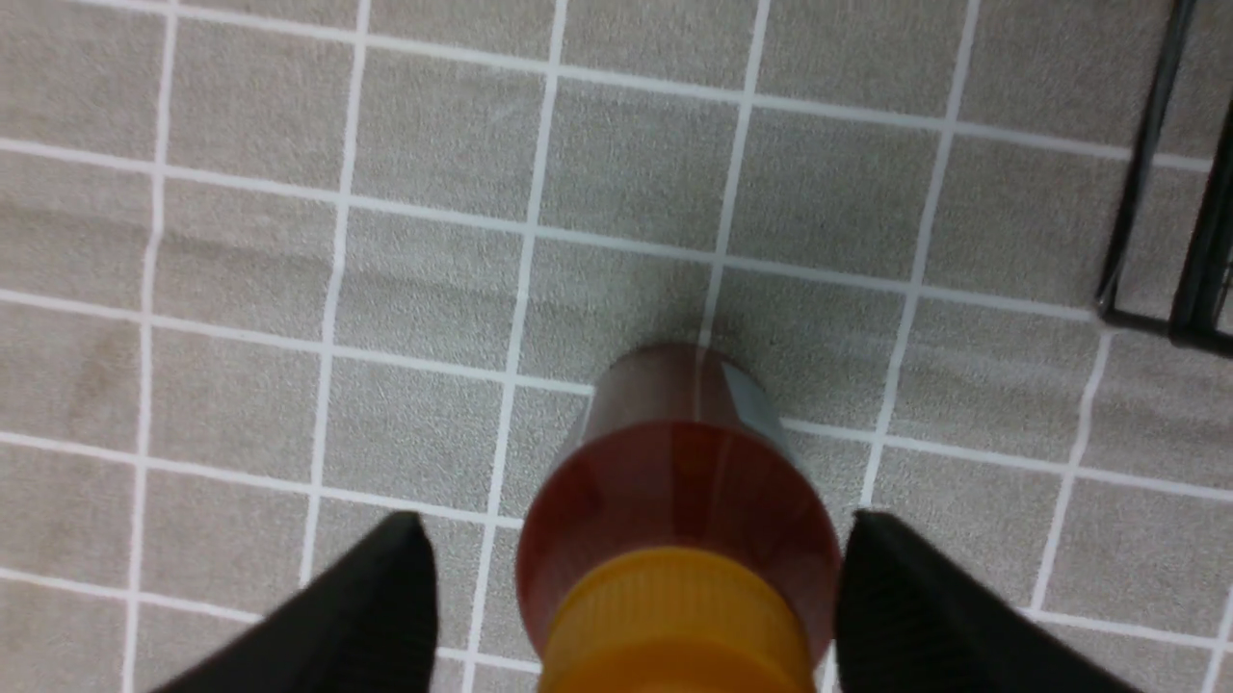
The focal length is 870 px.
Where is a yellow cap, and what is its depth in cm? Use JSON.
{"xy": [679, 626], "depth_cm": 8.6}
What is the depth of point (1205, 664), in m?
0.23
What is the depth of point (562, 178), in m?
0.23
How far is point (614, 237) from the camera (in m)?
0.23
